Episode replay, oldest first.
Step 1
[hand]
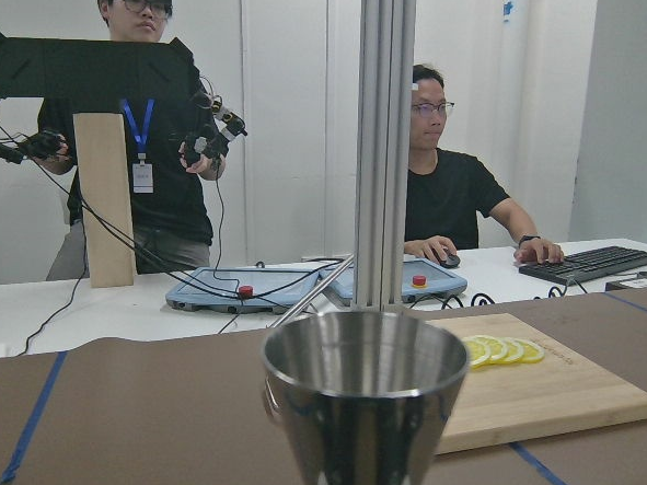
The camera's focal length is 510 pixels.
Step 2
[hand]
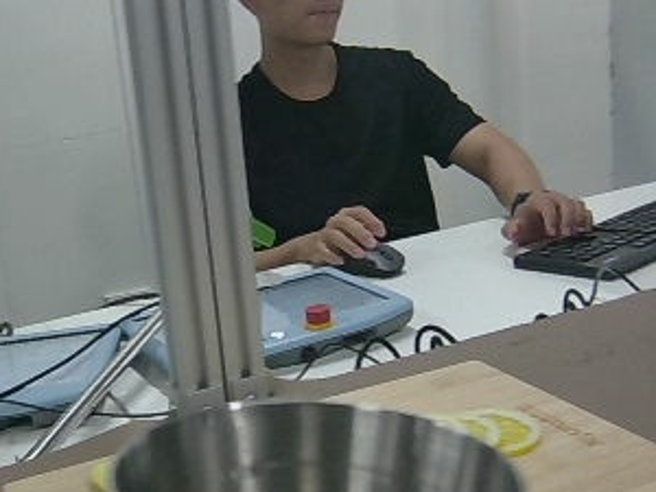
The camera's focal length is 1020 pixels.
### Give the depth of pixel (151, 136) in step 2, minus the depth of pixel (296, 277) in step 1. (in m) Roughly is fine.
-0.5

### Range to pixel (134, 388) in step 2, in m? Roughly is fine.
1.1

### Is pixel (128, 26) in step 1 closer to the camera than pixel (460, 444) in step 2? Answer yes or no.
no

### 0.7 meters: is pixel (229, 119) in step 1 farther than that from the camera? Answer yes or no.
yes

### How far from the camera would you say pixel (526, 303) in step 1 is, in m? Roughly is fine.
0.8

